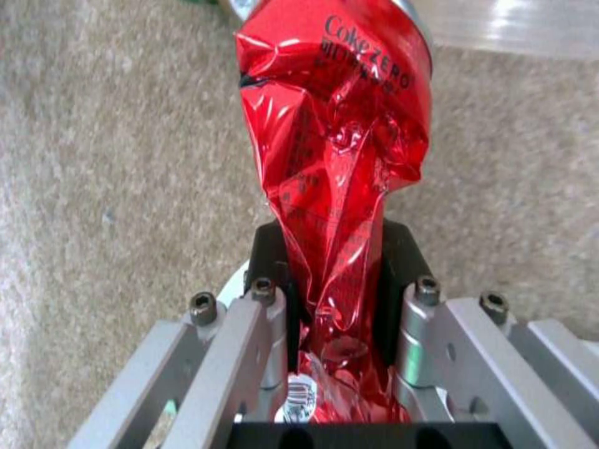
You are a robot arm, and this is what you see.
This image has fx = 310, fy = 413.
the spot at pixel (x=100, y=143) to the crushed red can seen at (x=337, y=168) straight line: 7in
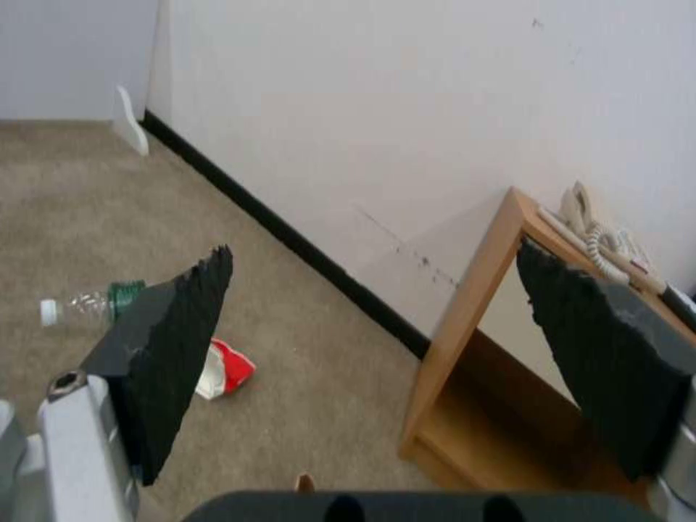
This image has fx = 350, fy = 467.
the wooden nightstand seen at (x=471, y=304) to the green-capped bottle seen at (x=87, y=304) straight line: 27in
